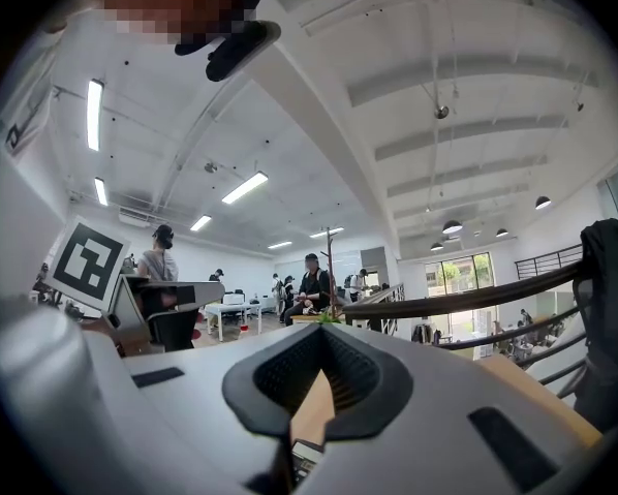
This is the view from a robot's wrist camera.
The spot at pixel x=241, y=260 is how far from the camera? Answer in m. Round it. 6.8m.
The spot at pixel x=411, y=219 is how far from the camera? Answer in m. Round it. 5.6m.
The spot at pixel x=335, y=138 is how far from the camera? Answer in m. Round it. 1.0m.
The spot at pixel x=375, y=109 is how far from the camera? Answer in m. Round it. 2.0m.
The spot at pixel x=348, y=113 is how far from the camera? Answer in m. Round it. 1.9m.
